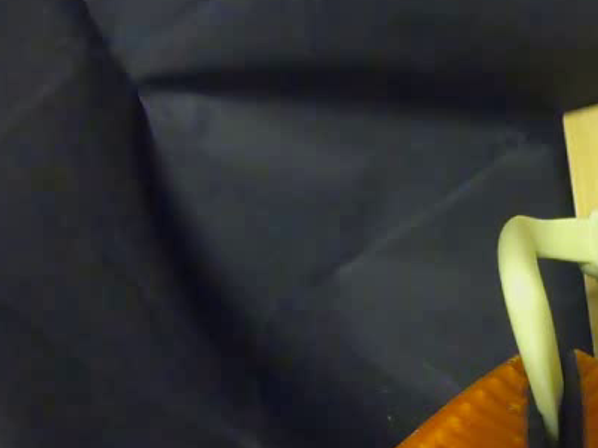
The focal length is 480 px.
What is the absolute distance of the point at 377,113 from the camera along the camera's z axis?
0.511 metres

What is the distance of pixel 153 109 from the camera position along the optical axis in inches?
19.69

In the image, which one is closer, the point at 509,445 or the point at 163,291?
the point at 509,445

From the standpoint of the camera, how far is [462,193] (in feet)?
1.845

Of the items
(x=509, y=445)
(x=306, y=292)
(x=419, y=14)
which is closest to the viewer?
(x=509, y=445)

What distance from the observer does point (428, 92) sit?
489 mm

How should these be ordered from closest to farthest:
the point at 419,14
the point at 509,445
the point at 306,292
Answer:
the point at 509,445, the point at 419,14, the point at 306,292

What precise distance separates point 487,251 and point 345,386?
11.44 inches

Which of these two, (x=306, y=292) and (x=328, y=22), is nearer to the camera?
(x=328, y=22)

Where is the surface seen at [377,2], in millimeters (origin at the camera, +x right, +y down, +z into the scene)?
(57, -235, 407)

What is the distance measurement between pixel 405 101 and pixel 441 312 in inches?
12.66

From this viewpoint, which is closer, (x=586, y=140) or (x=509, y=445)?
(x=509, y=445)

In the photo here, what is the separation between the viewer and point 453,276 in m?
0.600

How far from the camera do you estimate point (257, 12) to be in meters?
0.431

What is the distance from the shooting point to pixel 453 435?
9.5 cm

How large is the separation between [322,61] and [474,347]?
482 mm

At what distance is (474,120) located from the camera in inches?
20.32

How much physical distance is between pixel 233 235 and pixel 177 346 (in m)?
0.158

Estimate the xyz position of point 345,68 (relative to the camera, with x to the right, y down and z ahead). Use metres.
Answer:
(0.039, -0.178, 0.470)

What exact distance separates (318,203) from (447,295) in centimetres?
22.5

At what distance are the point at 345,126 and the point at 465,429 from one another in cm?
45.7

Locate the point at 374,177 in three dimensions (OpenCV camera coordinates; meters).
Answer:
(0.088, -0.061, 0.546)

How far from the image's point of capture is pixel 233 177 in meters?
0.530
